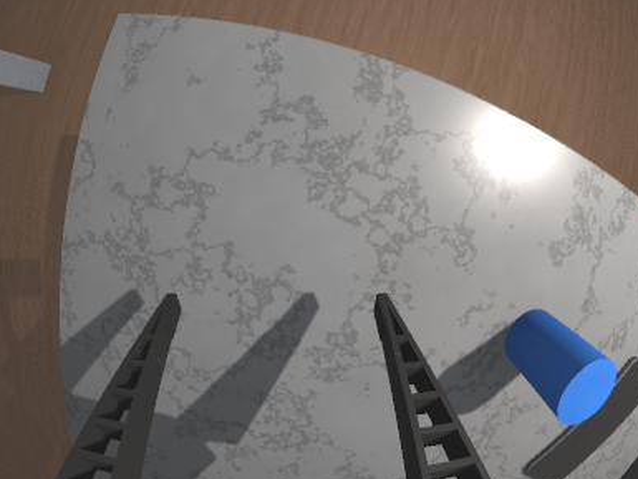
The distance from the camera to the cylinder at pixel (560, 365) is 15 cm.
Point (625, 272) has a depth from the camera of 20 cm.
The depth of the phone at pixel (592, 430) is 22 cm.
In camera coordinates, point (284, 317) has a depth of 22 cm.
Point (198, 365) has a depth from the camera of 23 cm.
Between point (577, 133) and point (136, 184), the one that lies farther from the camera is point (577, 133).
